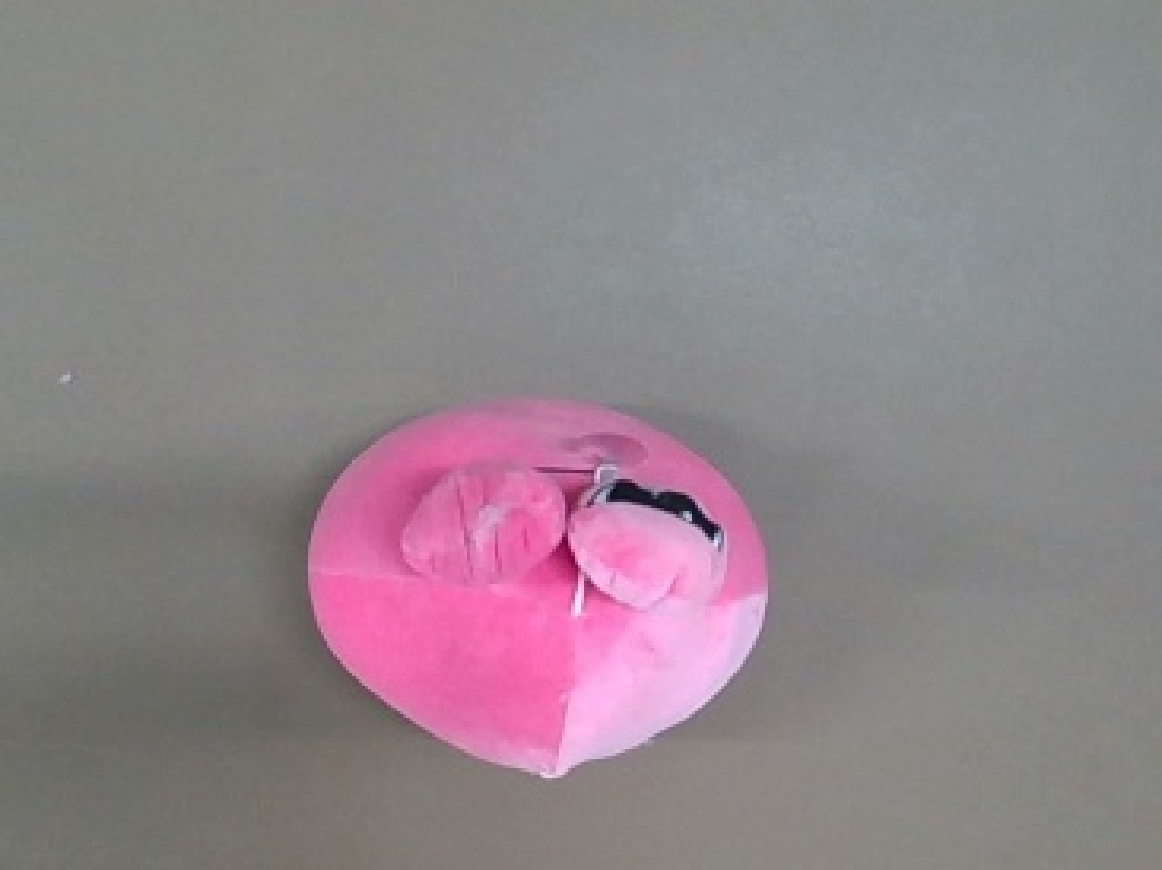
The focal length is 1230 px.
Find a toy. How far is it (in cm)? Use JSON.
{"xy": [541, 576], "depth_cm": 42.3}
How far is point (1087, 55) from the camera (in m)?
0.55
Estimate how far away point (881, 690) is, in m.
0.60
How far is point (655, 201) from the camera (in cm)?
55.3
